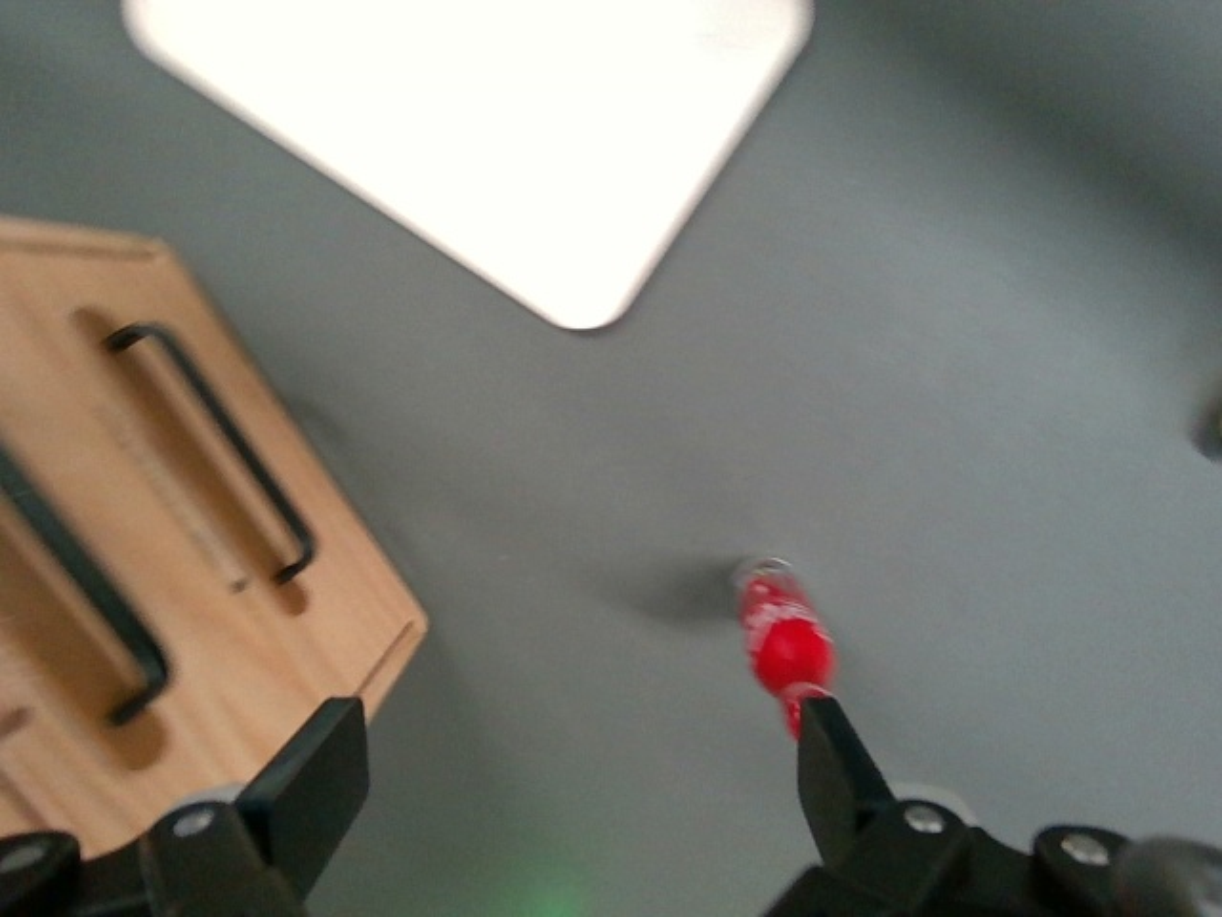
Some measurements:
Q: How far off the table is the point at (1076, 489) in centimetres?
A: 0.0 cm.
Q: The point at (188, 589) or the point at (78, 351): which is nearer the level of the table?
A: The point at (78, 351).
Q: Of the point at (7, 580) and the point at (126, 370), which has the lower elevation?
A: The point at (126, 370).
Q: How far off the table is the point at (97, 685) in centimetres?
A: 28.0 cm.
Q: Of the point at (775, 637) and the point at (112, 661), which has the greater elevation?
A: The point at (112, 661).
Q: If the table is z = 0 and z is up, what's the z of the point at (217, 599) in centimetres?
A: 18.9 cm.
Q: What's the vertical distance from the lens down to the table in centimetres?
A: 53.8 cm.
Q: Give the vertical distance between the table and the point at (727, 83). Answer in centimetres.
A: 0.0 cm.
